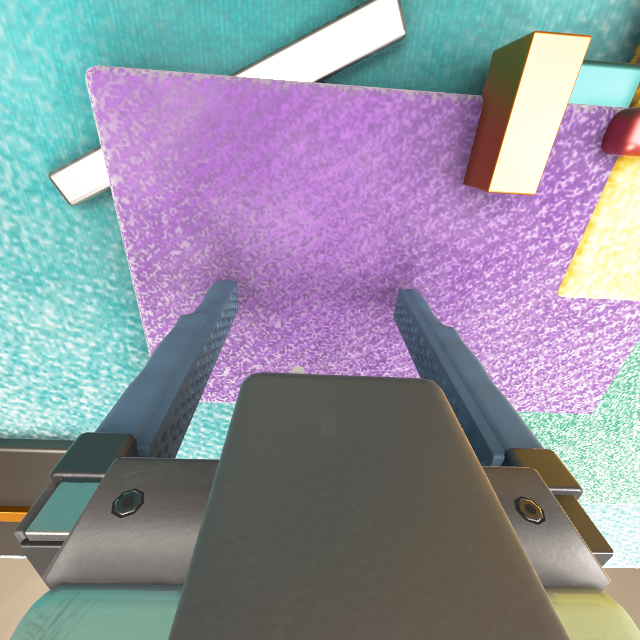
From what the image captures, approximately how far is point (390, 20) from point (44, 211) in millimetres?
193

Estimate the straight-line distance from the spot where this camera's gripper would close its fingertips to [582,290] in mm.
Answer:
144

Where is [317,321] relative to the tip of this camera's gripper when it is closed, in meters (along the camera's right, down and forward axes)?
(0.000, 0.011, 0.019)

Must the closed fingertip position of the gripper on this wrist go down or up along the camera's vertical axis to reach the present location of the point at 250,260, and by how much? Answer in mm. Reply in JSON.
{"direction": "up", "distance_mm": 20}

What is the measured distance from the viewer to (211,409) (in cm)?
24.8

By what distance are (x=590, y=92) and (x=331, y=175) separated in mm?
114

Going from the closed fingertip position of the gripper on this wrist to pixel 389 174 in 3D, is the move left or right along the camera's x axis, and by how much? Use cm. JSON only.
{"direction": "right", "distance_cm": 3.3}

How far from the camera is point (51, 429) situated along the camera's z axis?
256 millimetres

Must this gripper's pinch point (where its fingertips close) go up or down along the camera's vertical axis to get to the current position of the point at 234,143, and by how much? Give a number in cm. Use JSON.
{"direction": "up", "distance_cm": 6.7}

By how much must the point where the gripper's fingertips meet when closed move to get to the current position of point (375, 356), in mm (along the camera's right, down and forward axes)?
(35, 33, 31)

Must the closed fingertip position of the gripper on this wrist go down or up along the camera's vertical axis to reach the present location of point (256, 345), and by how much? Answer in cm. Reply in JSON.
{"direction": "down", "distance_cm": 2.6}

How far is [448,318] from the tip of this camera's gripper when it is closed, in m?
0.078

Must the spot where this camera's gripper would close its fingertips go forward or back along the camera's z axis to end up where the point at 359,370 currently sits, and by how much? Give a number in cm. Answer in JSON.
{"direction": "forward", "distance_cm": 3.7}

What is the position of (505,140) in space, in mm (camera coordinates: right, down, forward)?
(69, -67, 122)

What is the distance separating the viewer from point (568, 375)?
209mm

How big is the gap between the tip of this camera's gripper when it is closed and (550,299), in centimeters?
13.0

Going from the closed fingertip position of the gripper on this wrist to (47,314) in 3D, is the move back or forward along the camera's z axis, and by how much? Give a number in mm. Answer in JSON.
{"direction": "forward", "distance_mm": 38}

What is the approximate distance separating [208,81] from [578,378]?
0.262 meters

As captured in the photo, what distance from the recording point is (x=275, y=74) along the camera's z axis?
0.142m

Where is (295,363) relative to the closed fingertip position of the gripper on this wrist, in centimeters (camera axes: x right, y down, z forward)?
(-1.4, 3.7, 3.3)
